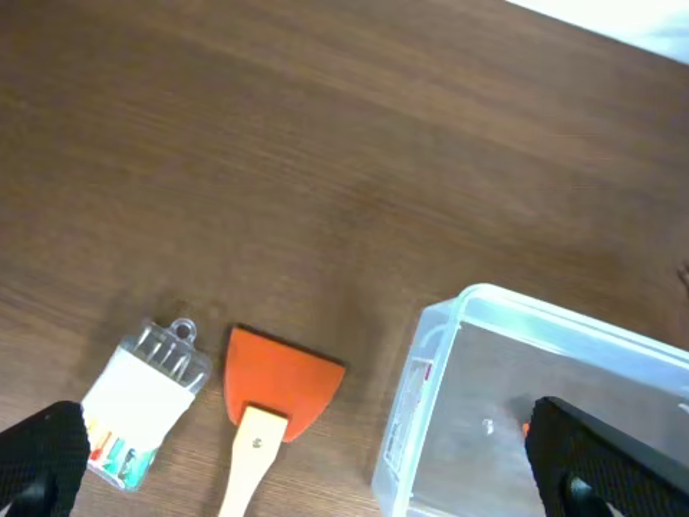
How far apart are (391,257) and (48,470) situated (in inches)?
13.58

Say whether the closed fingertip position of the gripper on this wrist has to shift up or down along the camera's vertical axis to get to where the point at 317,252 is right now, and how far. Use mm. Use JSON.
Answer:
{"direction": "up", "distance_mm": 40}

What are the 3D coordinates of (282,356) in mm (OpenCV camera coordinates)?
(-50, 78, 370)

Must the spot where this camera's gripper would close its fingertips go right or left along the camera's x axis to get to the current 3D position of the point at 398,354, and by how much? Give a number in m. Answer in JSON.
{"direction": "right", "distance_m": 0.052}

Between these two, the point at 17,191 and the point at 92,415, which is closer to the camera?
the point at 92,415

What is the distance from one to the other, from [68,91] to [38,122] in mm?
37

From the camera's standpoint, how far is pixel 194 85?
15.70 inches

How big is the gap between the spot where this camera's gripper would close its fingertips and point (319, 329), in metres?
0.294

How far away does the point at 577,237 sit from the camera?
1.460ft

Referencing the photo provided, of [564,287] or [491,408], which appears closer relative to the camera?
[491,408]

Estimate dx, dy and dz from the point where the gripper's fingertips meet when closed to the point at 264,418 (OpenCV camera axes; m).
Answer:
(-0.054, 0.089, 0.258)

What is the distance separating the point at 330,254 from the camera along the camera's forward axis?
1.307 feet

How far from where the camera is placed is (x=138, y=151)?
381 millimetres

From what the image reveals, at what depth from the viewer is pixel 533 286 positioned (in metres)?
0.429

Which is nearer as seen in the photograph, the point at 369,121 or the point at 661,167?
the point at 369,121

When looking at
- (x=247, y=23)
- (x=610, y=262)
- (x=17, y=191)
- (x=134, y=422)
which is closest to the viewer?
(x=134, y=422)

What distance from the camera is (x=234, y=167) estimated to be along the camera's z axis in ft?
1.294

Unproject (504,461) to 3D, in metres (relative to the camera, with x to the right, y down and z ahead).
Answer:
(0.134, 0.171, 0.401)

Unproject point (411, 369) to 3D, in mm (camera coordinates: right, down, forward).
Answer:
(51, 87, 368)

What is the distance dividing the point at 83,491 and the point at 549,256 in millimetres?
433

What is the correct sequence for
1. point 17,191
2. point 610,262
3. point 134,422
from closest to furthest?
point 134,422, point 17,191, point 610,262

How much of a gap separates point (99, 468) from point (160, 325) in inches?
4.34

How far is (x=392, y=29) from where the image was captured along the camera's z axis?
0.442 m

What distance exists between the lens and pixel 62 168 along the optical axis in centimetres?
36.7

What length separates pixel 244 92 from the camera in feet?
1.332

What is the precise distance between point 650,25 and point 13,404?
0.654m

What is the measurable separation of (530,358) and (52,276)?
406mm
